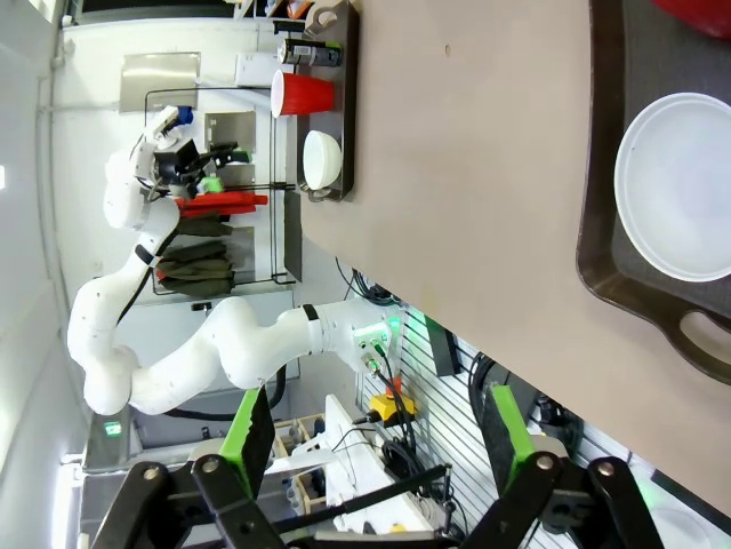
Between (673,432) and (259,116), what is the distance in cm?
389.4

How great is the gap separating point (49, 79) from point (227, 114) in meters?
1.774

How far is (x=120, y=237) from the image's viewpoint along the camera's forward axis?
3.375 m

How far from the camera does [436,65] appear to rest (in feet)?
1.563

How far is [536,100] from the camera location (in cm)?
35.0

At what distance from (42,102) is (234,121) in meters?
1.837

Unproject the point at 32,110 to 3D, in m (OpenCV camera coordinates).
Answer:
(-2.771, -1.435, 2.397)

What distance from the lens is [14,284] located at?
2334 mm

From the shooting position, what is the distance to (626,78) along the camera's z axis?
0.256 metres

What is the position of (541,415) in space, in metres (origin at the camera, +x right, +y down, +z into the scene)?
(0.252, 0.190, 0.539)

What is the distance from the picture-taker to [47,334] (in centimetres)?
284.8

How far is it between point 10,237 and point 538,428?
11.320ft

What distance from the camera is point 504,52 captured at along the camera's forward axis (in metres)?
0.371

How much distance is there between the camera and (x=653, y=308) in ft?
0.846

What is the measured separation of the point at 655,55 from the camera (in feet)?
0.740

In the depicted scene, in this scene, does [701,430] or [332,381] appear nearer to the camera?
[701,430]

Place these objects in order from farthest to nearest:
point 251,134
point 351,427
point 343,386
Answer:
point 251,134 > point 343,386 > point 351,427

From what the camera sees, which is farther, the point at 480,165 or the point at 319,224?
the point at 319,224

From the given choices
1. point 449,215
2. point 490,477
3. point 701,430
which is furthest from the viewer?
point 490,477

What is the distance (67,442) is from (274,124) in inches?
141.99

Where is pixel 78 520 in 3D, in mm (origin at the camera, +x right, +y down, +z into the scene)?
(-2321, 1908, 2342)

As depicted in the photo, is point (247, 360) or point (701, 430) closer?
point (701, 430)

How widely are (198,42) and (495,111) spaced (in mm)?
3679
